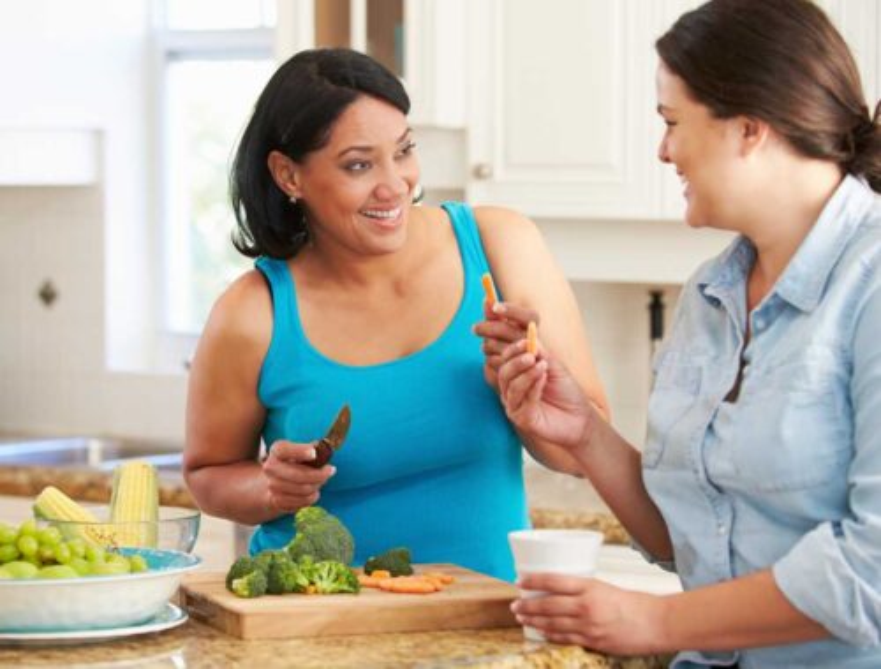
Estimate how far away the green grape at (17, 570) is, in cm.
253.2
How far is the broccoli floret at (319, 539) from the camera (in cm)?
270.9
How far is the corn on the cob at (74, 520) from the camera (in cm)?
274.3
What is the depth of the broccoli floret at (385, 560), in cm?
272.0
